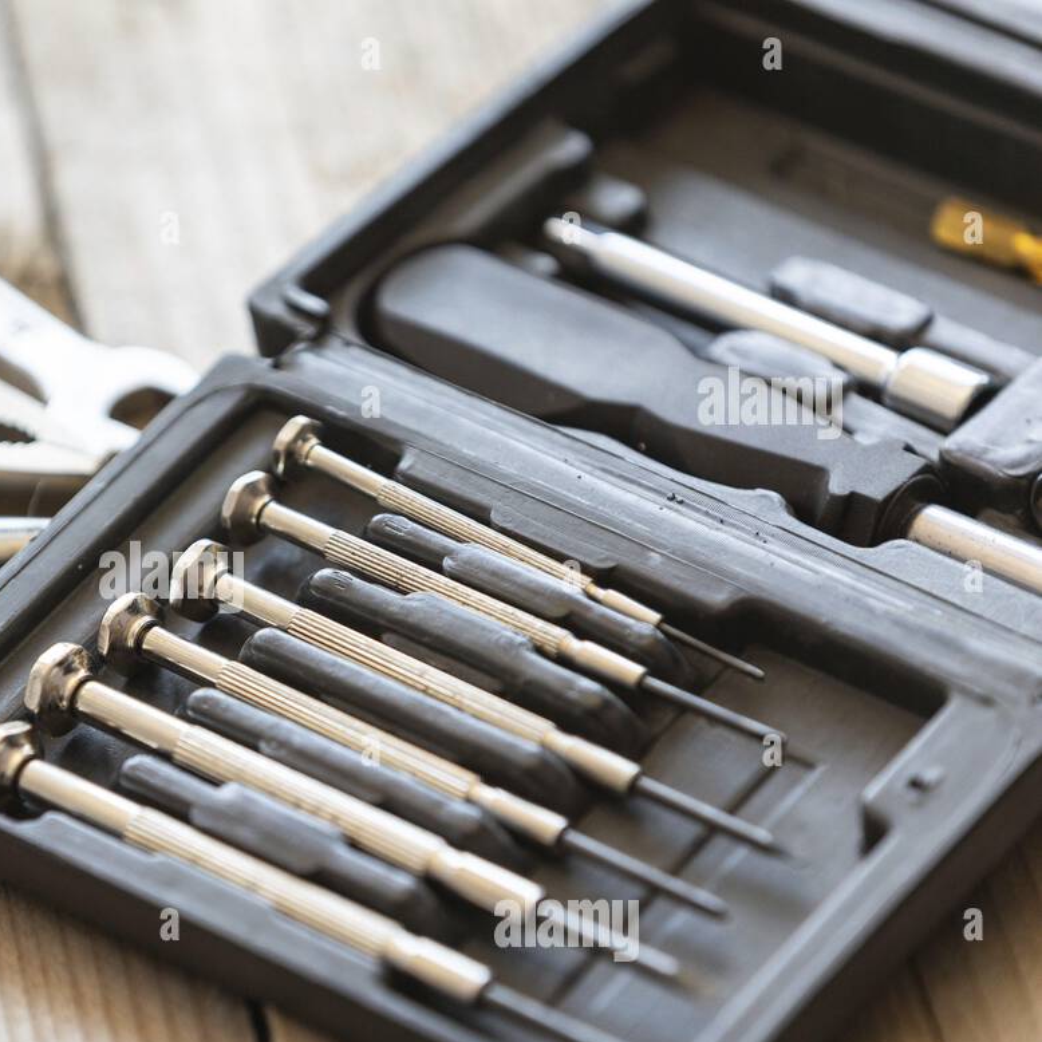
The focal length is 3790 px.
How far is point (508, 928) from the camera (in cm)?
44.9
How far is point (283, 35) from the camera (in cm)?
61.6
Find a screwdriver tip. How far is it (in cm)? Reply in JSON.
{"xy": [567, 1029], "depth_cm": 43.4}
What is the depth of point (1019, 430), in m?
0.50
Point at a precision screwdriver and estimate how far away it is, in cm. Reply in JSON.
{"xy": [275, 888], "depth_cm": 45.0}
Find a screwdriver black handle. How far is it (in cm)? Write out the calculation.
Position in the image: (631, 386)
Endpoints: (386, 281), (914, 510)
Apparent size = √((914 - 386)² + (510 - 281)²) = 576 px
Real size ≈ 7.8 cm
Distance from the camera = focal length · real size / apparent size = 3790 · 7.8 / 576 = 51.3 cm
